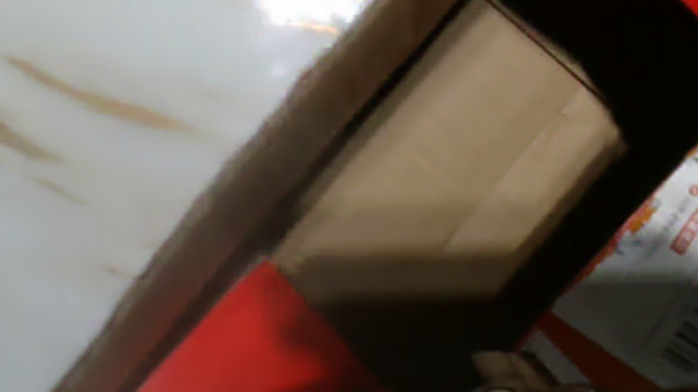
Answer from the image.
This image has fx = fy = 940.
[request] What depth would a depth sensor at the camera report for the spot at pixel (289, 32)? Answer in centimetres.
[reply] about 34.1 centimeters
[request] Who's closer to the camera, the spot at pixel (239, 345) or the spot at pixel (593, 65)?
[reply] the spot at pixel (239, 345)
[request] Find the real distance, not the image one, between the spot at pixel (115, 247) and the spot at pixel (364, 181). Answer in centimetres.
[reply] about 9.5 centimeters
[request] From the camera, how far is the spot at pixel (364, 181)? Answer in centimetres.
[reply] about 34.4 centimeters
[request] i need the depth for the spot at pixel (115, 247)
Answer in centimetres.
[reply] about 34.6 centimeters
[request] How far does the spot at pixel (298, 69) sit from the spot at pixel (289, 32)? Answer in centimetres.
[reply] about 1.4 centimeters
